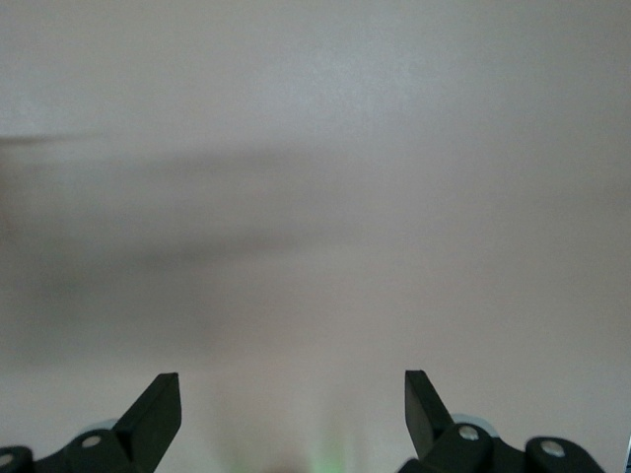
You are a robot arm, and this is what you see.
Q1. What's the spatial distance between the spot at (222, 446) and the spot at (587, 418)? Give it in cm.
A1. Straight line: 66.4 centimetres.

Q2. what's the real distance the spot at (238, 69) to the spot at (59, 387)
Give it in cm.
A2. ~57.5 centimetres

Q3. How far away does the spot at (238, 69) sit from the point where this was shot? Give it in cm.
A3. About 49.1 centimetres.

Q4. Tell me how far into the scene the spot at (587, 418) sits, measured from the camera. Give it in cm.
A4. Estimated at 69.3 centimetres.

